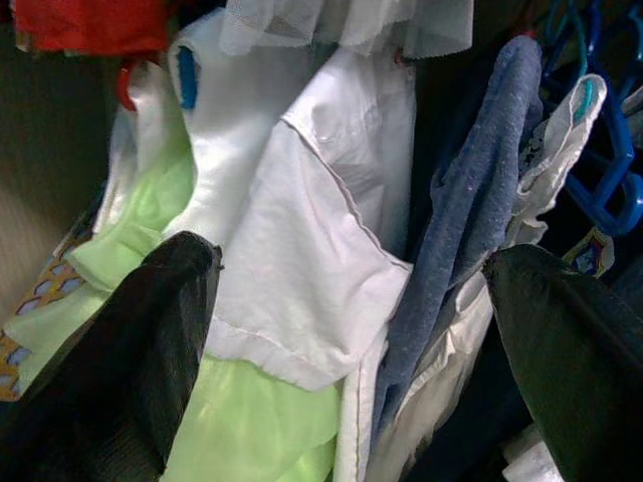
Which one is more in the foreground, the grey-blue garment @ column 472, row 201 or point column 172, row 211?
grey-blue garment @ column 472, row 201

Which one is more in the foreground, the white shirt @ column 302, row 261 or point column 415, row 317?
white shirt @ column 302, row 261

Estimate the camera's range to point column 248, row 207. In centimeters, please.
22.6

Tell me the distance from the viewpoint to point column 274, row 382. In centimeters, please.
29.4

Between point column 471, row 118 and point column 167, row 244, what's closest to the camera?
point column 167, row 244

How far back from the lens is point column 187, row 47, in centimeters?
23.3

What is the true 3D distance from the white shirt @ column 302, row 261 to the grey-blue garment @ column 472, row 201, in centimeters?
10.8

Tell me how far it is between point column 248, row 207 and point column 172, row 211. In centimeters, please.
8.3

